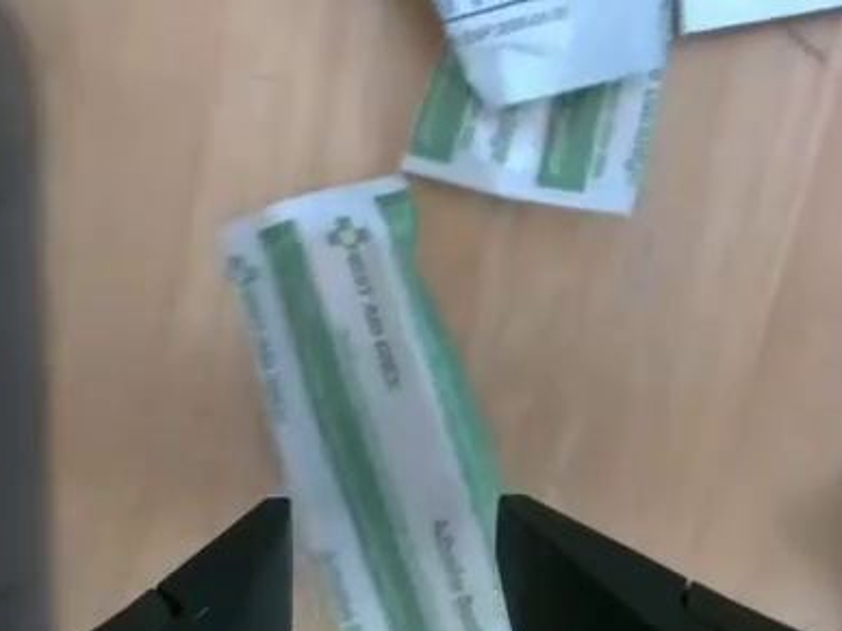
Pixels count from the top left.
In this image, the green-striped packet at (552, 152) sits on the gripper's right.
The forward distance from the fingertips along the approach axis to the green-striped packet at (552, 152) is 11 mm.
Pointing the TCP at the green-striped packet at (552, 152) means moving it in the image up.
My fingers reach the green-and-white packet at (393, 486) once I move 1 mm right, 1 mm up and 8 mm forward.
